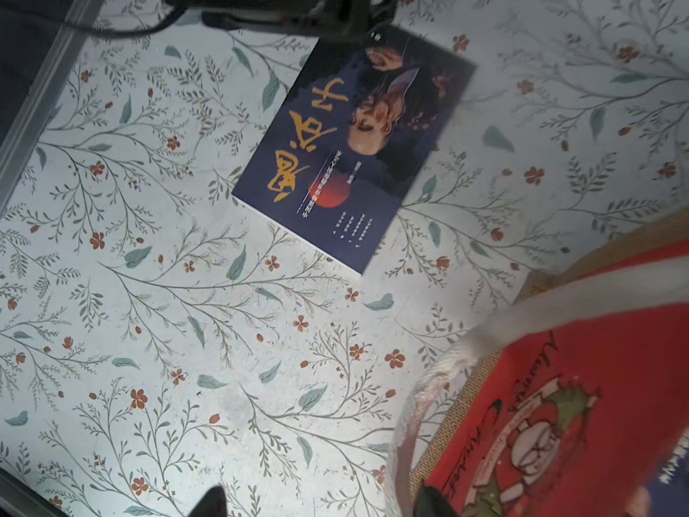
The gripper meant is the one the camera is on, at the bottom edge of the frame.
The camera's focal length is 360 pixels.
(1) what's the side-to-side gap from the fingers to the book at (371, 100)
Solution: 0.041 m to the right
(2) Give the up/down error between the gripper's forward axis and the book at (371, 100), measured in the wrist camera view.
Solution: 0.100 m up
